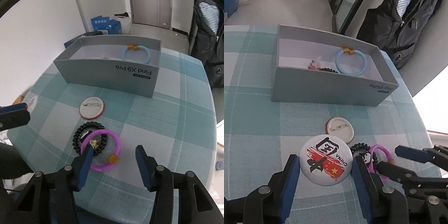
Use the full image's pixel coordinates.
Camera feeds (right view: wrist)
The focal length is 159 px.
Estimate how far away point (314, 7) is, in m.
1.459
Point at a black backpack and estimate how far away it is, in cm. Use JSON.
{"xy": [405, 24], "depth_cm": 40.3}
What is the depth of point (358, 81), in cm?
19.7
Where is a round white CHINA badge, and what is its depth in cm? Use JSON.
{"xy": [325, 164], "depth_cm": 11.8}
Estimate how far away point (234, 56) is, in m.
0.212
